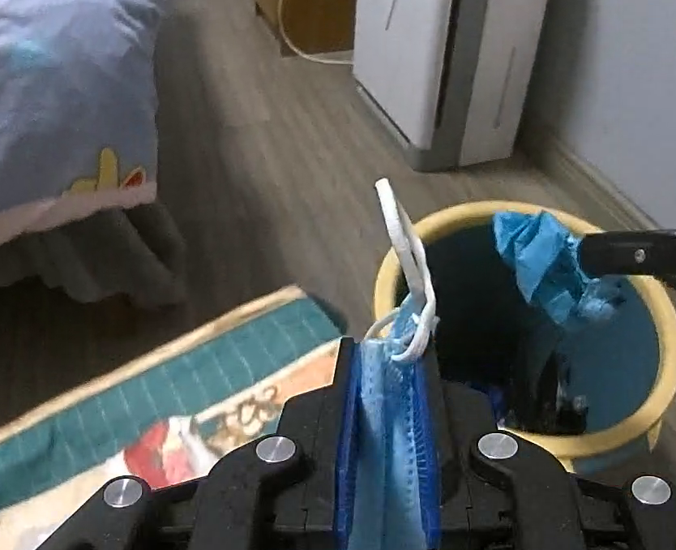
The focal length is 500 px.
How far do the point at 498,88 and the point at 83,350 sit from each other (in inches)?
32.82

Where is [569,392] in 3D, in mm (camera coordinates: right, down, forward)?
(246, 132, 490)

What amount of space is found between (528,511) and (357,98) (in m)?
1.191

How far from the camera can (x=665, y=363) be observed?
32.7cm

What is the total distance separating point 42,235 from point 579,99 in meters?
0.907

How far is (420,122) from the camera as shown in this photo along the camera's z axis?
887mm

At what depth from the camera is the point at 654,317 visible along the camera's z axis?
14.56 inches

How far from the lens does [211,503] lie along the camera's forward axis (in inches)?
2.68

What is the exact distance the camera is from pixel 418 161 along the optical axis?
940 mm

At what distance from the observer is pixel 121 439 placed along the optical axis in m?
0.318

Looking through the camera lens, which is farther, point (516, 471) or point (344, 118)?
point (344, 118)

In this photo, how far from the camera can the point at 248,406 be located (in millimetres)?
343

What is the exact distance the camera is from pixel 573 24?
773mm

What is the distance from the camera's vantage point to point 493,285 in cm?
50.3

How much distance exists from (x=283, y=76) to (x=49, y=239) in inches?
36.74

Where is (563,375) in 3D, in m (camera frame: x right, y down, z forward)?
(0.233, 0.109, 0.478)

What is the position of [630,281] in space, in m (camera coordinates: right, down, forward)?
(0.267, 0.010, 0.404)

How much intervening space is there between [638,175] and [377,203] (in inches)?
18.69

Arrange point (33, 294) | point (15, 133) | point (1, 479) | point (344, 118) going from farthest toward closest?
point (344, 118), point (33, 294), point (15, 133), point (1, 479)

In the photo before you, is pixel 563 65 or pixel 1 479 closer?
pixel 1 479

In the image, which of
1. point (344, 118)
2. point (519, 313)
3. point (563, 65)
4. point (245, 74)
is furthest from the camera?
point (245, 74)

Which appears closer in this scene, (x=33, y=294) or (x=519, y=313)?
(x=519, y=313)

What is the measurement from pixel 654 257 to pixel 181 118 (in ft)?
3.624
